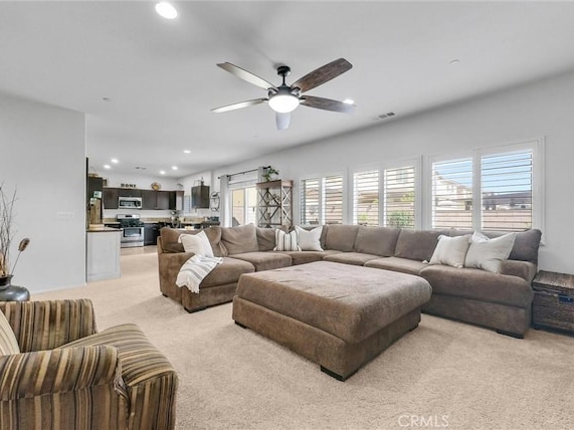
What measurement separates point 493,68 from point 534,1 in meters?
0.97

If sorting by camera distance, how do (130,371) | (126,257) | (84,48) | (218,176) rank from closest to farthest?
1. (130,371)
2. (84,48)
3. (126,257)
4. (218,176)

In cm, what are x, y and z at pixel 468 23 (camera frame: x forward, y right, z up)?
(216, 143, 150)

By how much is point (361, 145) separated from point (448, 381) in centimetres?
388

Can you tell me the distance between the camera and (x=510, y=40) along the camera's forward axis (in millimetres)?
2371

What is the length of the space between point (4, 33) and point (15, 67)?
0.70 meters

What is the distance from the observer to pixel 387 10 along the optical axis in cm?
201

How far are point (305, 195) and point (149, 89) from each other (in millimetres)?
3565

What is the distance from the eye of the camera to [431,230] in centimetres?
391

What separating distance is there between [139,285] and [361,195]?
13.1ft

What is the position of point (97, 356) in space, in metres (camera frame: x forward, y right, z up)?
(0.92, -0.65, -0.48)

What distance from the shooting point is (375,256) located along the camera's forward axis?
4.10 meters

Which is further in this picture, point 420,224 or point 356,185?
point 356,185

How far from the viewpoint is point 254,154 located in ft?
22.7

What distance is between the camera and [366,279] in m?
2.49

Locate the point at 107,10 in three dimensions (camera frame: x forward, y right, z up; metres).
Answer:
(1.98, -1.32, 1.50)

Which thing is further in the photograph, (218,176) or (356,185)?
(218,176)

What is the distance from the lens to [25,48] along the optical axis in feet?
7.98

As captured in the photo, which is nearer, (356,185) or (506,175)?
(506,175)

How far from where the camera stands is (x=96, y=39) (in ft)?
7.60

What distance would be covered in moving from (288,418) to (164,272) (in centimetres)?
273

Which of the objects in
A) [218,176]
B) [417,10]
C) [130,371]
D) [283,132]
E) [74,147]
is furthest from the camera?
[218,176]

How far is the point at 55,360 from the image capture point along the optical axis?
870 mm
